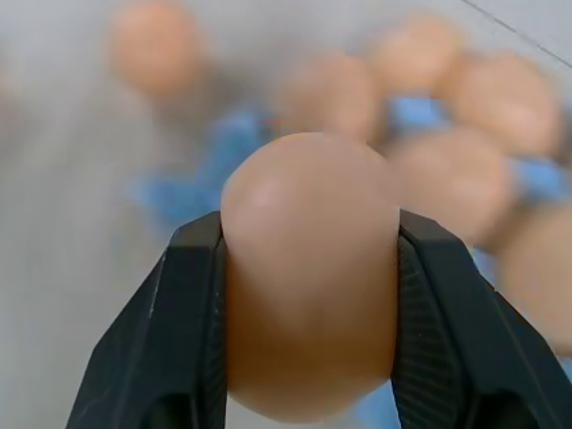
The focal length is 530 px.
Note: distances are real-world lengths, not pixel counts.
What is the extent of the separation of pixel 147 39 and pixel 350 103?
0.093 meters

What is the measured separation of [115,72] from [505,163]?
0.177 m

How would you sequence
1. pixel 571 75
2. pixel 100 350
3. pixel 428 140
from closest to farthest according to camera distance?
pixel 100 350
pixel 428 140
pixel 571 75

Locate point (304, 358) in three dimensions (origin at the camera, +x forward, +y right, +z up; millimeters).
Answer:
(80, 3, -21)

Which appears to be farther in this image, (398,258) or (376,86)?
(376,86)

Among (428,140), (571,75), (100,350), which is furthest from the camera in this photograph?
(571,75)

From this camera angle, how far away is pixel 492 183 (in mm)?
163

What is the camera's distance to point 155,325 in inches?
2.52

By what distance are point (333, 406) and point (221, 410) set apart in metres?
0.022

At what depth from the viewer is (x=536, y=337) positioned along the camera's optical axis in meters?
0.065

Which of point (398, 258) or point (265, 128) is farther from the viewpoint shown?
point (265, 128)

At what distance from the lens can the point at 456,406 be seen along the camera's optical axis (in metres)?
0.061

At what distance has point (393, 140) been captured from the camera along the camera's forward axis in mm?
183

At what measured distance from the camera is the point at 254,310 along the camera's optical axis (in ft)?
0.260

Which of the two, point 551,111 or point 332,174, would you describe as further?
point 551,111

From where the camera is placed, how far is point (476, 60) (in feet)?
0.634

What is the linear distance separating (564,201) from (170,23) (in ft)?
0.533

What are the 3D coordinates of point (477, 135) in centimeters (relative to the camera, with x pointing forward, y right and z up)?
(16.2, 5.9, 2.4)

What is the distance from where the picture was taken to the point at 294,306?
0.078 meters

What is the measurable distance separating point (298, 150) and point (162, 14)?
159mm

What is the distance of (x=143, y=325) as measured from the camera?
0.065 meters

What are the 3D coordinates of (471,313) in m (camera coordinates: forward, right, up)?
(0.066, 0.023, -0.012)
